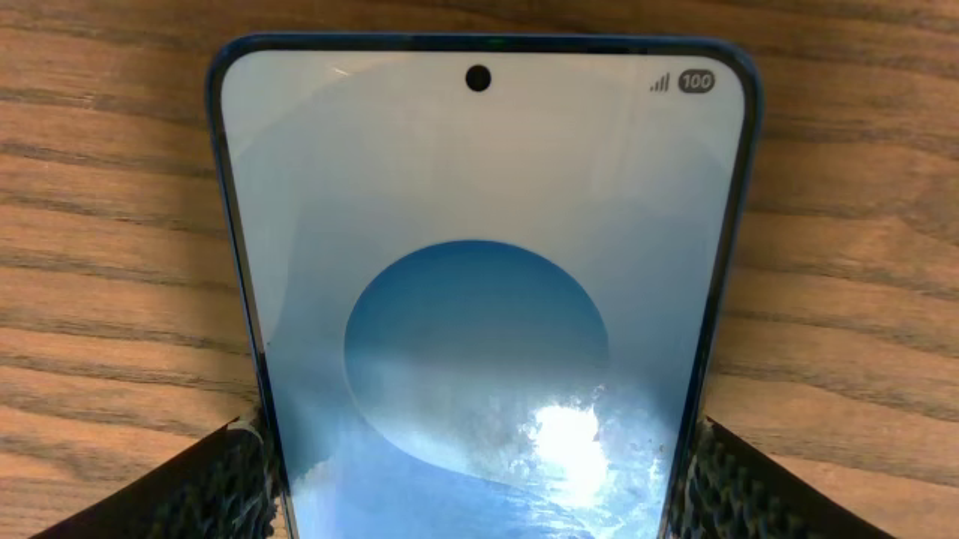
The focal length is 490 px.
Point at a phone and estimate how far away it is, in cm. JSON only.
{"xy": [484, 181], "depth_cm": 7.0}
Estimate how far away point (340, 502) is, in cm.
9.6
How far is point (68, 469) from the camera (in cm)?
10.1
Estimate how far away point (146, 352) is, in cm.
9.0
